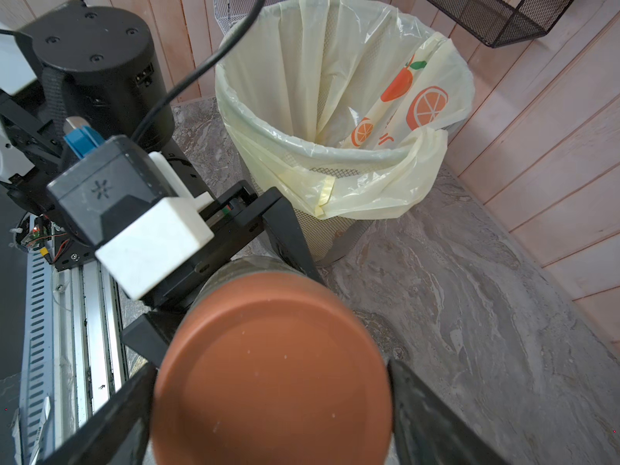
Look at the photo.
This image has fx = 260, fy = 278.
viewer distance to point x=33, y=323 (cm) ... 35.6
point x=476, y=221 vs the cream orange-print liner located at x=437, y=148 closest ... cream orange-print liner located at x=437, y=148
depth at point x=45, y=421 (cm) ... 31.0
closer to viewer point x=17, y=109 vs point x=554, y=112 ... point x=17, y=109
point x=389, y=249 camera depth (cm) ... 51.0
